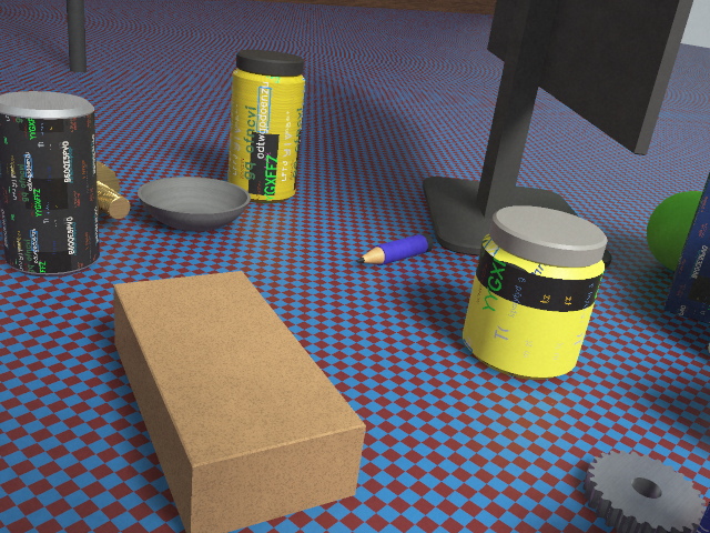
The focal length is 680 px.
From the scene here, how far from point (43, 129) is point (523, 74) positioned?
0.42m

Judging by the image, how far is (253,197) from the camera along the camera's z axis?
0.68 m

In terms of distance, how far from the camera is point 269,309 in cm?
40.0

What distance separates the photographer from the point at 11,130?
0.45 metres

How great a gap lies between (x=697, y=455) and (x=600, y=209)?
0.47m

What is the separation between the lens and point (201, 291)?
1.346ft

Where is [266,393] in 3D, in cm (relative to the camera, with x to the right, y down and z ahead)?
(-4.2, 6.1, 32.4)

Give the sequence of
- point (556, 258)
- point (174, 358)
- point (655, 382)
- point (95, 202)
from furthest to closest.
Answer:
point (95, 202), point (655, 382), point (556, 258), point (174, 358)

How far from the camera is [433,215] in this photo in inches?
27.32

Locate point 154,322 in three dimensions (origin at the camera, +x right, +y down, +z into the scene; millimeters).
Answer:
(-110, 31, 371)

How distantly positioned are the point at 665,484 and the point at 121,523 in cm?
26.6

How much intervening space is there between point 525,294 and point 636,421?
0.10 metres

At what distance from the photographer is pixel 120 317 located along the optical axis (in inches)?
15.54

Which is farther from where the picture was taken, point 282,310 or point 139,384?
point 282,310

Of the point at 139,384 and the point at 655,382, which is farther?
the point at 655,382

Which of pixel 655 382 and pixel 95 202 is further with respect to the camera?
pixel 95 202

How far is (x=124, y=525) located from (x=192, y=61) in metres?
1.28

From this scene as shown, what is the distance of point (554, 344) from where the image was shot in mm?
429

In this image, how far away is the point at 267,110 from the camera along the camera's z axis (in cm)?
64.6

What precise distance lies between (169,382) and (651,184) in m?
0.83

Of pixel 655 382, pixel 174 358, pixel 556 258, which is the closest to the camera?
pixel 174 358

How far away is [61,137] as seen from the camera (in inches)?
17.88

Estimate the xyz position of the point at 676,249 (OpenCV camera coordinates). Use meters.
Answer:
(0.295, -0.016, 0.623)
